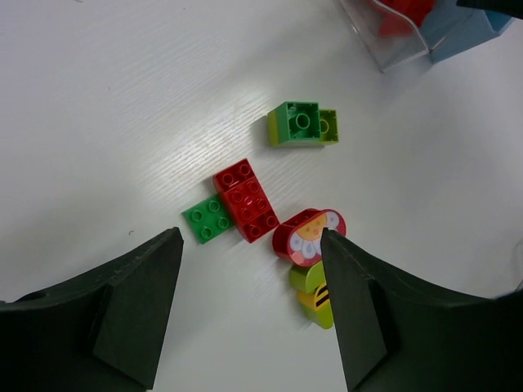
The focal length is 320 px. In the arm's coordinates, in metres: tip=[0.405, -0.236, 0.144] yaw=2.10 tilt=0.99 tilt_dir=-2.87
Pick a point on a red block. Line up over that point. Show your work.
Red block: at (240, 191)
Spot straight below the gripper: (202, 229)
Error right in the picture ≈ 0.026 m
Error up in the picture ≈ 0.031 m
Picture right, in the arm's axes = (cos(yaw), sin(yaw)) = (cos(2.10), sin(2.10)) = (-0.505, 0.863)
Picture up, in the arm's axes = (-sin(yaw), cos(yaw)) = (-0.863, -0.505)
Move = error right × picture right + error up × picture up = 0.026 × (-0.505, 0.863) + 0.031 × (-0.863, -0.505) = (-0.040, 0.007) m
New position = tip + move = (0.405, -0.236) + (-0.040, 0.007) = (0.365, -0.229) m
Length of the move = √((-0.040)² + 0.007²) = 0.041 m
Already lined up (within 0.02 m)? 0.041 ≥ 0.02, so no
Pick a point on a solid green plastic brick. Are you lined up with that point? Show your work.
Solid green plastic brick: at (207, 218)
Spot straight below the gripper: (202, 229)
Error right in the picture ≈ 0.004 m
Error up in the picture ≈ 0.009 m
Picture right, in the arm's axes = (cos(yaw), sin(yaw)) = (cos(2.10), sin(2.10)) = (-0.505, 0.863)
Picture up, in the arm's axes = (-sin(yaw), cos(yaw)) = (-0.863, -0.505)
Move = error right × picture right + error up × picture up = 0.004 × (-0.505, 0.863) + 0.009 × (-0.863, -0.505) = (-0.010, -0.001) m
New position = tip + move = (0.405, -0.236) + (-0.010, -0.001) = (0.395, -0.237) m
Length of the move = √((-0.010)² + (-0.001)²) = 0.010 m
Lined up (within 0.02 m)? 0.010 < 0.02, so yes
